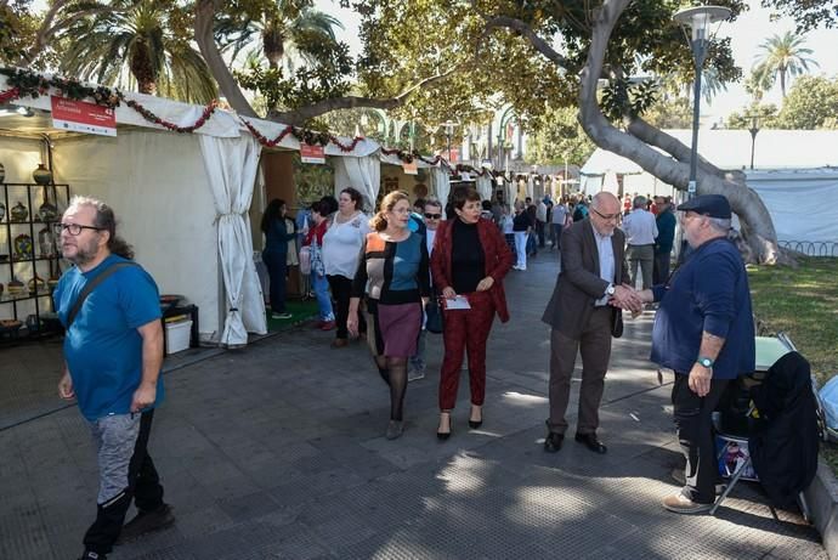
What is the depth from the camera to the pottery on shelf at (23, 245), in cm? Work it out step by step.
Edges: (23, 233), (23, 259)
True size across the line of sight ~ 32.8 cm
Size in the image = 259 - 233 = 26 px
Focal length ~ 620 px
Distance = focal length * true size / size in the image = 620 * 32.8 / 26 = 782.2 cm
